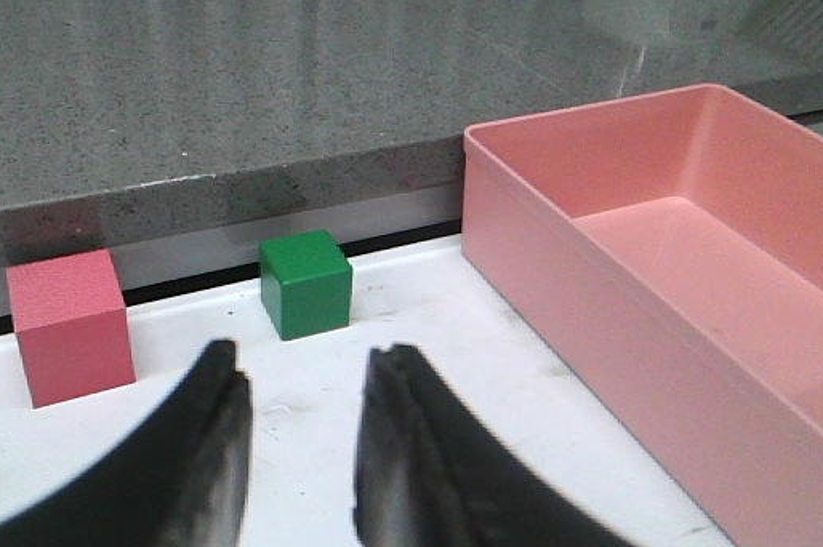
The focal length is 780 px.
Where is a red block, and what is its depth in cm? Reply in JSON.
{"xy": [68, 299], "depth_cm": 45.1}
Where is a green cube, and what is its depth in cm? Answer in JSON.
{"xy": [306, 272], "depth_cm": 49.7}
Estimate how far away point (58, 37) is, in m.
0.69
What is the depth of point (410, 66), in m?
0.67
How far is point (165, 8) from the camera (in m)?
0.77
